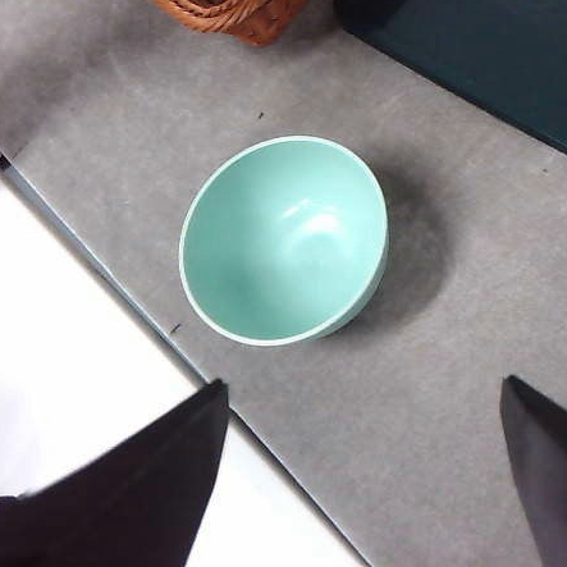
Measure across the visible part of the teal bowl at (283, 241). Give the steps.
True span ≈ 11.6 cm
Opposite edges: (283, 137), (283, 343)
Apparent span = 343 - 137 = 206 px
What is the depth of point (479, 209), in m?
0.340
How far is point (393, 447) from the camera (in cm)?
31.1
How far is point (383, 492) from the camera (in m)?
0.306
